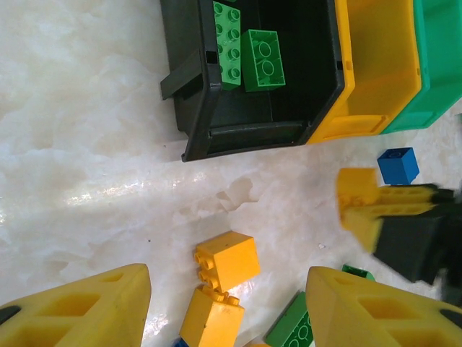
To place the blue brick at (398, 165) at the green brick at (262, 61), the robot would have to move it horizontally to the left in the image.
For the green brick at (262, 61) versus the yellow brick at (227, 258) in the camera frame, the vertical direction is up.
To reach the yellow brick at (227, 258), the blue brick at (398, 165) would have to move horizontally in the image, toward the left.
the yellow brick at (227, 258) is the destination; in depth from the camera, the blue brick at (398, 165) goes closer
